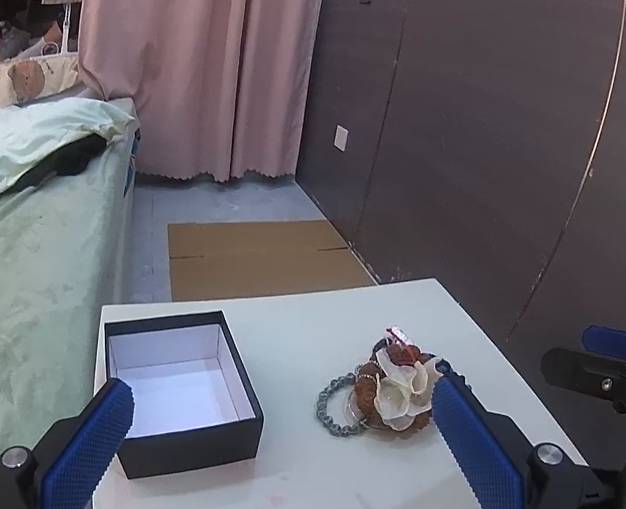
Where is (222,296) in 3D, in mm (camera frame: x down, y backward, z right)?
(125, -1109, -273)

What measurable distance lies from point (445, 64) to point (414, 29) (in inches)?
8.16

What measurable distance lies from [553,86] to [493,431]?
0.811 meters

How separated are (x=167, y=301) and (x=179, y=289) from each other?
64 millimetres

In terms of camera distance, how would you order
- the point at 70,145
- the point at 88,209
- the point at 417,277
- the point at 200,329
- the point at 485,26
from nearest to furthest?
the point at 200,329
the point at 88,209
the point at 70,145
the point at 485,26
the point at 417,277

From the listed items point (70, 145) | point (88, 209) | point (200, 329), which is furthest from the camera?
point (70, 145)

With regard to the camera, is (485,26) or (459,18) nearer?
(485,26)

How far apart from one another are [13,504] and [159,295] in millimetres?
1103

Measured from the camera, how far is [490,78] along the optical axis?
2.539 feet

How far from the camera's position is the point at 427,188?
1043mm

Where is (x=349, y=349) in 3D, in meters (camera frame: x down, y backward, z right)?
(0.100, -0.389, 0.039)

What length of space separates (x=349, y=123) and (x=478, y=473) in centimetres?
146.1

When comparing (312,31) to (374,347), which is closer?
(374,347)

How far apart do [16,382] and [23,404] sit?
29mm

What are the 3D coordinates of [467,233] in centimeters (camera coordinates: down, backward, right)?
(-5.5, -91.0, 39.7)

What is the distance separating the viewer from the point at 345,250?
57.48 inches

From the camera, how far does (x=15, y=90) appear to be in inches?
47.11

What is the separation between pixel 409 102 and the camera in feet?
3.531

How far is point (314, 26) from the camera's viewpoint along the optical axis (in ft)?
5.056

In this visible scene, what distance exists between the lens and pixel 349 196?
1.464 meters

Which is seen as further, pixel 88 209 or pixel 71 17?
pixel 71 17

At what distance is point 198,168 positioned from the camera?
1726 millimetres

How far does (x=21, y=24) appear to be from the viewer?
169.9 cm
